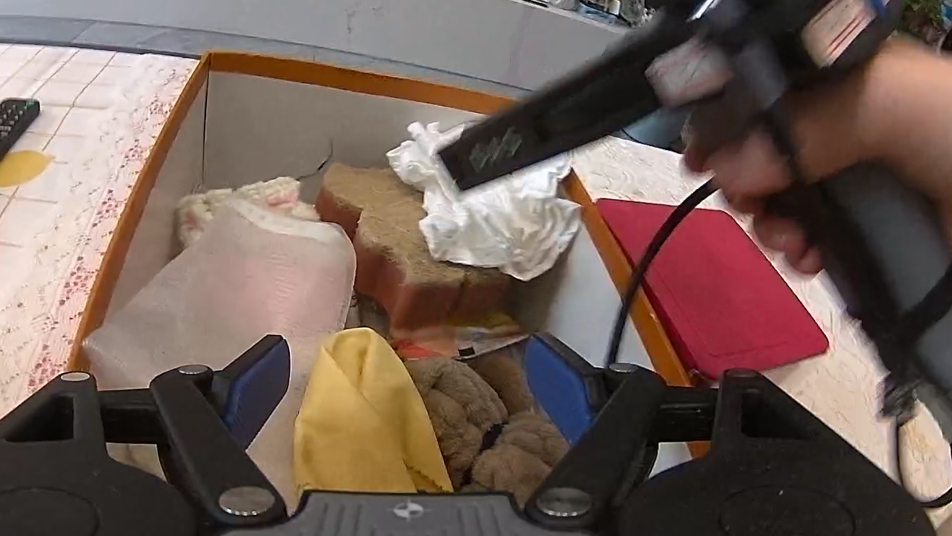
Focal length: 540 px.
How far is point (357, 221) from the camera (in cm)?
27.6
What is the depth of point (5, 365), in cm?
21.9
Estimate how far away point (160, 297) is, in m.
0.169
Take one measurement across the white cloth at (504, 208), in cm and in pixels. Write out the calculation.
Actual size ≈ 10.0 cm
Endpoints: (402, 179), (577, 230)
Size in the image = sqrt((577 - 402)^2 + (230 - 179)^2) = 182 px
